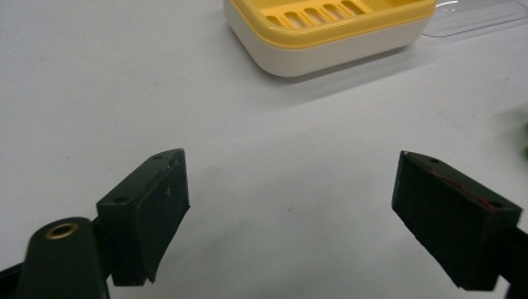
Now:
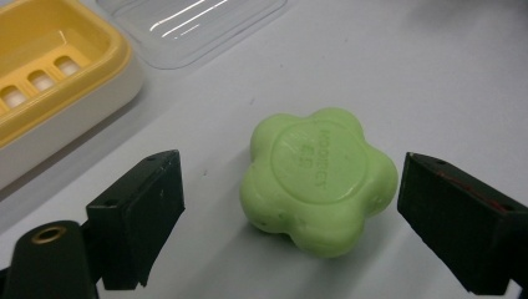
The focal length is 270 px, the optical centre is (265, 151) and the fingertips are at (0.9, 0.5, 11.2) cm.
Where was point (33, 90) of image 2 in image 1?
[330, 16]
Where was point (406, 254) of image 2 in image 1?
out of view
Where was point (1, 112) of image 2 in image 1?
[310, 25]
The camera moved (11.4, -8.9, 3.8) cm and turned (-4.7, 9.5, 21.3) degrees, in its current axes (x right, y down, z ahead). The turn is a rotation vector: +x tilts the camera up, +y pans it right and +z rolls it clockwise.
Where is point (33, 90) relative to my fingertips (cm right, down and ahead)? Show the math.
In image 1: (330, 16)
Lens distortion: small
Without the rotation = (330, 16) rotated by (4.7, -9.5, -21.3) degrees = (228, -18)
Shift in x = 228 - 33 = 195 px
Pixels from centre = 228 - 265 = -37 px
Depth = (focal length · move right - pixels from centre · move ahead) / shift = (270 · 11.4 - (-37) · 3.8) / 195 = (3078 - (-140.6)) / 195 = 3218.6 / 195 = 16.5 cm
Right of the camera ≈ -14.4 cm
Down from the camera ≈ -3.8 cm
Offset = (right, down, depth) - fingertips = (-14.4, -3.8, 16.5) - (0.9, 0.5, 11.2) = (-15.3, -4.3, 5.3) cm
Between the fingers? no
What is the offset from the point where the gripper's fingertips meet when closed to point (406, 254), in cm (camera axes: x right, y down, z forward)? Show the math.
In image 1: out of view, so can't triangulate
Estimated depth ≈ 12.1 cm
Right of the camera = (x - centre x) · depth / focal length = (406 - 265) · 12.1 / 270 = 6.3 cm
Down from the camera = (y - centre y) · depth / focal length = (254 - 151) · 12.1 / 270 = 4.6 cm
Offset = (right, down, depth) - fingertips = (6.3, 4.6, 12.1) - (0.9, 0.5, 11.2) = (5.4, 4.1, 0.9) cm
Between the fingers? no
